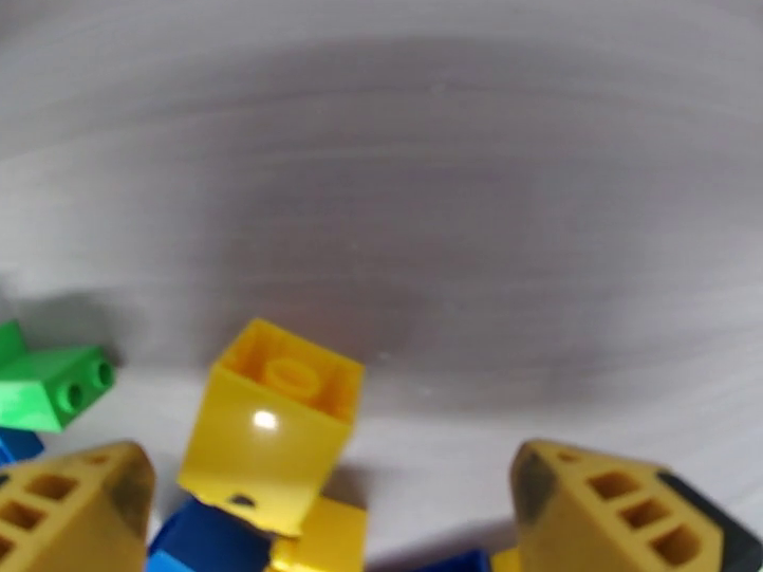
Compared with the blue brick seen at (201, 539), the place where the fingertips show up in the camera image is higher.
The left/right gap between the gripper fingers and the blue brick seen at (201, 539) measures 0.045 m left.
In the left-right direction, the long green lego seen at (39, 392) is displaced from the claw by 0.083 m left.
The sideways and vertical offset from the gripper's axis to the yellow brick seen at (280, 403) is 0.014 m left and 0.019 m up.
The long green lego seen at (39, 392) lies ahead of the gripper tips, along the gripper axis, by 0.009 m.
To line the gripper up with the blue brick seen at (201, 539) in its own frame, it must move 0.047 m down.
